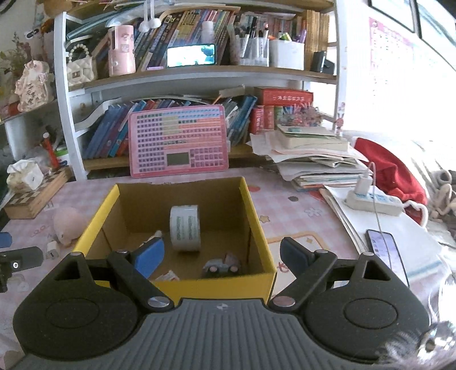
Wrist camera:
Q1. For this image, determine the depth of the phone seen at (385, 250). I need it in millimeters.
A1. approx. 309 millimeters

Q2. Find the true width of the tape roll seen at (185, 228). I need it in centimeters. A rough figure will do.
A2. approx. 5 centimeters

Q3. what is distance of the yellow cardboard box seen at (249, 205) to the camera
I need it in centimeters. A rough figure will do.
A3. approx. 30 centimeters

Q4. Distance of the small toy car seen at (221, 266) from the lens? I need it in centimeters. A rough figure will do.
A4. approx. 29 centimeters

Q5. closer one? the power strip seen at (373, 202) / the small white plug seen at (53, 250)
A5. the small white plug

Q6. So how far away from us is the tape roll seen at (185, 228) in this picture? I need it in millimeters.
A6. approx. 329 millimeters

